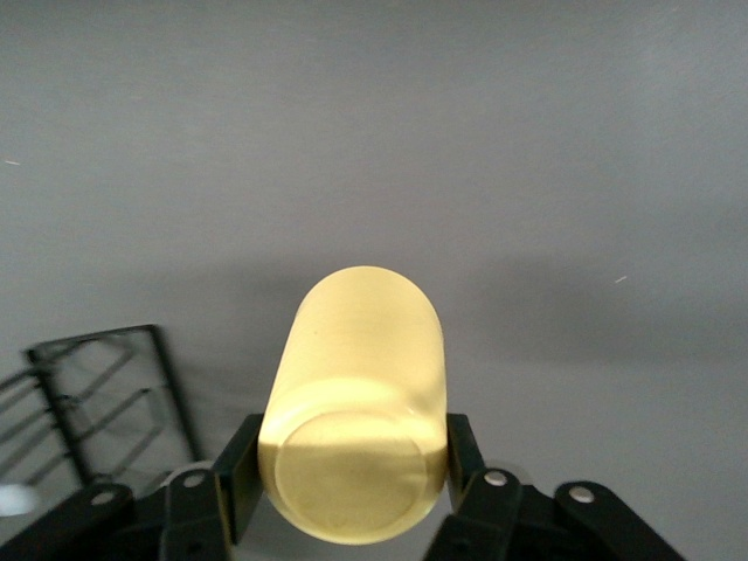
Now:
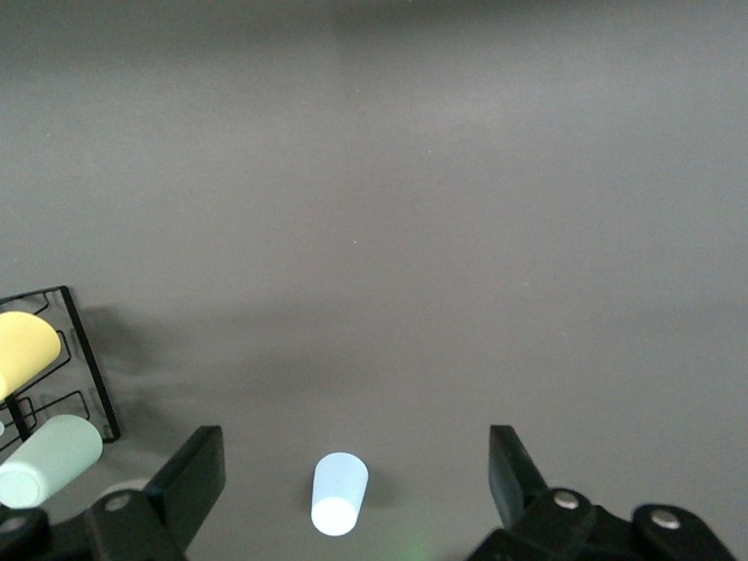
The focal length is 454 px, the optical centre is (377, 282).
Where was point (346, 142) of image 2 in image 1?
[637, 98]
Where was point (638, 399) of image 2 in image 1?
out of view
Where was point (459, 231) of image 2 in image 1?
out of view
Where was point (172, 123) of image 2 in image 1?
[330, 69]
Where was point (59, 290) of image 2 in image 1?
[144, 330]
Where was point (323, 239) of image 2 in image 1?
[569, 266]
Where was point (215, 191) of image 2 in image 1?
[394, 184]
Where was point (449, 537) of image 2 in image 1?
out of view
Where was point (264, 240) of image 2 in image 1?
[468, 266]
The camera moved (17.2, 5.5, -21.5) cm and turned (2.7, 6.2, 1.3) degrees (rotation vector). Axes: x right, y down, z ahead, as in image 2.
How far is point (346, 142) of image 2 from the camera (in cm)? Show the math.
In image 1: (637, 98)
Lens distortion: small
With the camera's turn undone = (637, 98) rotated by (-2.7, -6.2, -1.3) degrees = (568, 126)
Shift in x = 568 − 346 = 222 px
Pixels from centre = 568 − 377 = 191 px
Depth = (focal length × move right − pixels from centre × move ahead) ÷ shift = (454 × 17.2 − 191 × (-21.5)) ÷ 222 = (7808.8 − (-4106.5)) ÷ 222 = 11915.3 ÷ 222 = 53.7 cm
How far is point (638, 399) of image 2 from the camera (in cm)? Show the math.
In image 1: out of view, so can't triangulate
Depth ≈ 60.7 cm
